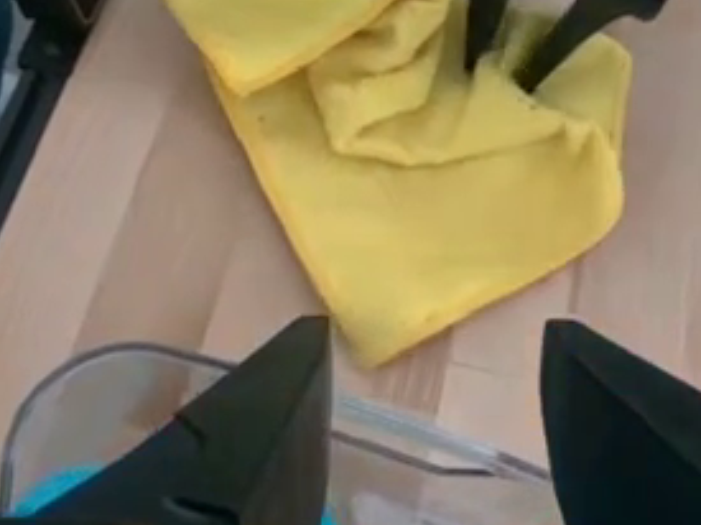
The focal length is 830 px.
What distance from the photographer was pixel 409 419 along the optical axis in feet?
1.043

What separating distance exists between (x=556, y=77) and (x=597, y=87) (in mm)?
18

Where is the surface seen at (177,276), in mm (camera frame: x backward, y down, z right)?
(-329, 5, -68)

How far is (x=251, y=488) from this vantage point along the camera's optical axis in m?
0.064

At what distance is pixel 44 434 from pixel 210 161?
12.3cm

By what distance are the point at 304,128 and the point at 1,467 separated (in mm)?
172

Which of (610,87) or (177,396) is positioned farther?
(610,87)

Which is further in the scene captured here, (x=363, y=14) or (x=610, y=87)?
(x=610, y=87)

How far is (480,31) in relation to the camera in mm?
340

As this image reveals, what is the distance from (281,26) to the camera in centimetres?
32.0

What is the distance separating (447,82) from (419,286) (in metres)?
0.090

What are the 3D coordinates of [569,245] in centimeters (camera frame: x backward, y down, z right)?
(-33.8, -0.7, 9.0)

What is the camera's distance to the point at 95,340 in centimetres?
32.0

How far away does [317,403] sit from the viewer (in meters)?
0.087

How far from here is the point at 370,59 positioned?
337 millimetres

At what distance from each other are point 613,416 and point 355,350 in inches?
9.60

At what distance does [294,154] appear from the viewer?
340 millimetres

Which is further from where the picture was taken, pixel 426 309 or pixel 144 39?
pixel 144 39

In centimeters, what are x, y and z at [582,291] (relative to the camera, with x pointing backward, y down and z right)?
(-33.8, 1.2, 9.5)

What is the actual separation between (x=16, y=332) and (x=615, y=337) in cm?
23.4

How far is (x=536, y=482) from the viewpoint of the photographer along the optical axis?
31.4 centimetres
